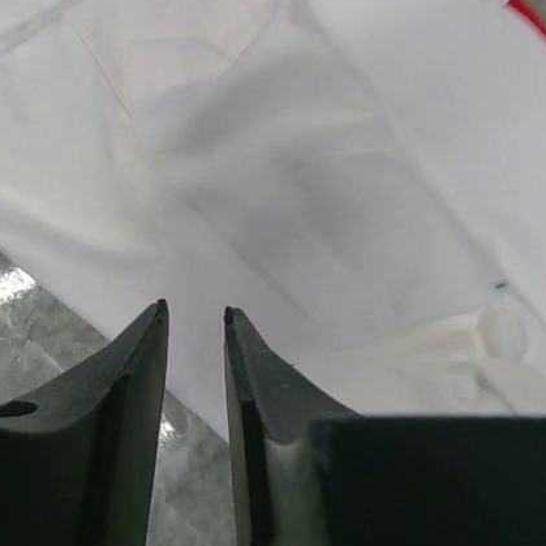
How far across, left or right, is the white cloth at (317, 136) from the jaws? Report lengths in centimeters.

Right: 5.2 centimeters

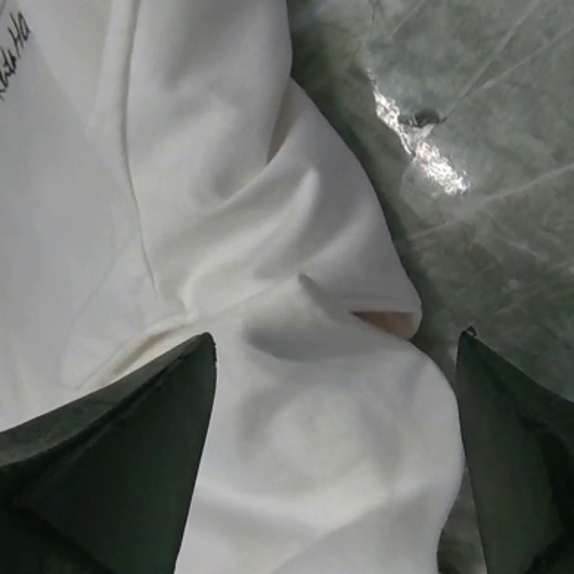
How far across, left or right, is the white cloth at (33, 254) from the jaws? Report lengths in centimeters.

Left: 15.4 centimeters

